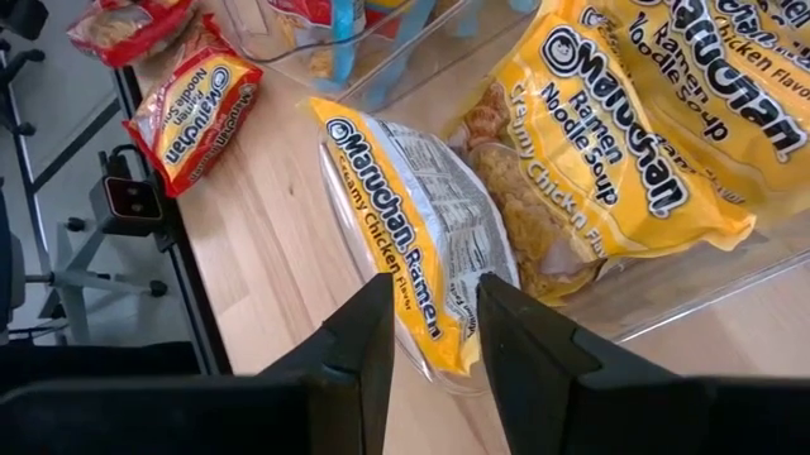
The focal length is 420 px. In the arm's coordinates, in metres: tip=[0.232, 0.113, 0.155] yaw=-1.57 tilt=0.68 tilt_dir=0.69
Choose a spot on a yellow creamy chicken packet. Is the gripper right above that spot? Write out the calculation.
Yellow creamy chicken packet: at (418, 234)
Spot straight below the gripper: (542, 292)
Gap right in the image ~ -0.032 m
Gap up in the image ~ 0.025 m
Image right, in the arm's axes = (cos(yaw), sin(yaw)) = (cos(-1.57), sin(-1.57)) = (0.001, -1.000)
Image up, in the arm's axes = (-sin(yaw), cos(yaw)) = (1.000, 0.001)
Move = gap right * image right + gap up * image up = -0.032 * (0.001, -1.000) + 0.025 * (1.000, 0.001) = (0.025, 0.032) m
New position = tip + move = (0.232, 0.113) + (0.025, 0.032) = (0.257, 0.145) m
Length of the move = sqrt(0.025**2 + 0.032**2) = 0.041 m
Lined up (within 0.02 m)? 0.041 >= 0.02, so no
